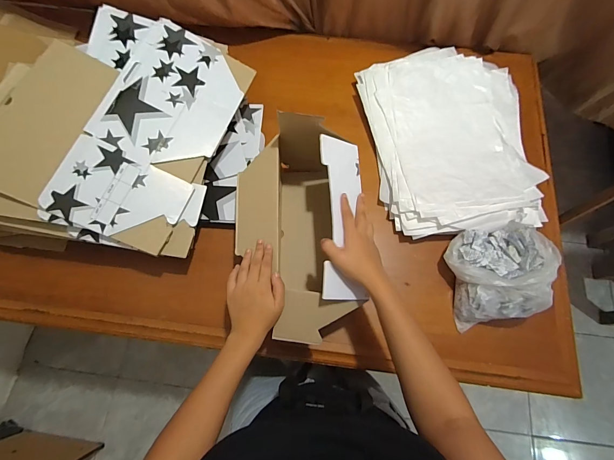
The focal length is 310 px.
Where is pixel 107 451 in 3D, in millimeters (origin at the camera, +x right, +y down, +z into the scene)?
(-697, 774, 1094)

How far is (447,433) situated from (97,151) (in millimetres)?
640

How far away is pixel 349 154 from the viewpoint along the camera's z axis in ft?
1.792

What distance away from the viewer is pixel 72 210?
50.5 cm

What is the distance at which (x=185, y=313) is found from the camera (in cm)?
58.2

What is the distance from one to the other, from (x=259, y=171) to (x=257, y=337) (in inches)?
10.98

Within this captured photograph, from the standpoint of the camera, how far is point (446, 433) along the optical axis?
333 mm

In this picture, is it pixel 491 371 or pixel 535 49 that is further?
pixel 535 49

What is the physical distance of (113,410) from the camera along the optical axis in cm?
114.7

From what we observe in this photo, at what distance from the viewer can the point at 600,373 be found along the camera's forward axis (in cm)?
116.8

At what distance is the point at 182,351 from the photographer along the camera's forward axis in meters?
1.228

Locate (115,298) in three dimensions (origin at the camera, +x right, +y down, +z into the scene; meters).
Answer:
(-0.358, 0.129, 0.588)

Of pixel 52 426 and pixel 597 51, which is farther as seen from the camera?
pixel 52 426

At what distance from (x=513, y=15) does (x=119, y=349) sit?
1.594 metres

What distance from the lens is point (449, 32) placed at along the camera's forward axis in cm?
76.0

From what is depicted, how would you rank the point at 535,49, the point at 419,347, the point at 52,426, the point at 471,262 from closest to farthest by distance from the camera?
the point at 419,347 < the point at 471,262 < the point at 535,49 < the point at 52,426

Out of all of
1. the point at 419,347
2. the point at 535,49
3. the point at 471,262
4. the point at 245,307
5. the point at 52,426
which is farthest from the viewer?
the point at 52,426

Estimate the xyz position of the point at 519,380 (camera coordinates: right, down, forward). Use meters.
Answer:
(0.369, 0.261, 0.546)

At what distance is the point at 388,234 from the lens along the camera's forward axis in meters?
0.637

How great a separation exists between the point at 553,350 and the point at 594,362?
3.095ft

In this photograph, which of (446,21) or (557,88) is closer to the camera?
(446,21)

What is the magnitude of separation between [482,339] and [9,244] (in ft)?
2.930

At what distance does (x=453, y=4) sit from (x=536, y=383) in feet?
2.503
